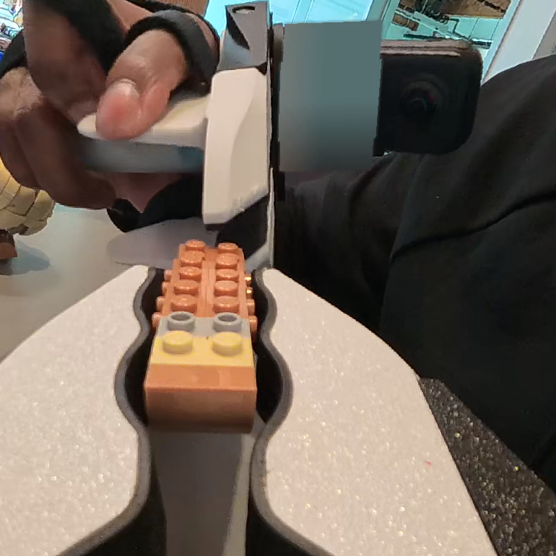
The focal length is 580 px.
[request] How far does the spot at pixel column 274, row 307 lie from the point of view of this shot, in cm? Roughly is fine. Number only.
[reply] 11
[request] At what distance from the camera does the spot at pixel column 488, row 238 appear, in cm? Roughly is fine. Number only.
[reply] 34
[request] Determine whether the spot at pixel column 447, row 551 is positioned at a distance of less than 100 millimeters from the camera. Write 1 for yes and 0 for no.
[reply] 1
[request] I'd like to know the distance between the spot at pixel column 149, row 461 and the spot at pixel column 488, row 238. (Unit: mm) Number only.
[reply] 300
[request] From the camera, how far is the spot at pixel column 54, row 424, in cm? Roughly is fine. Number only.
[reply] 8
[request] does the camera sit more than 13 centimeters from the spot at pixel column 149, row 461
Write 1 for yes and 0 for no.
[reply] 0
